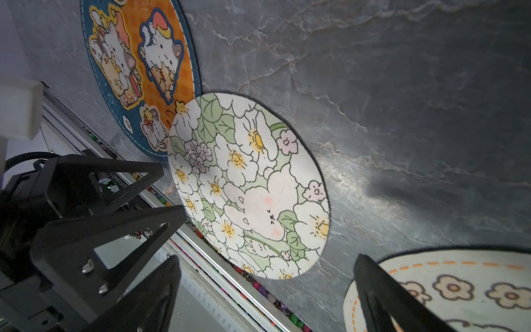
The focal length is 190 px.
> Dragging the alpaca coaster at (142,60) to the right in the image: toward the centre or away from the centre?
Toward the centre
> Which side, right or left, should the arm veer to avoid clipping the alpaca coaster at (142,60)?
Right
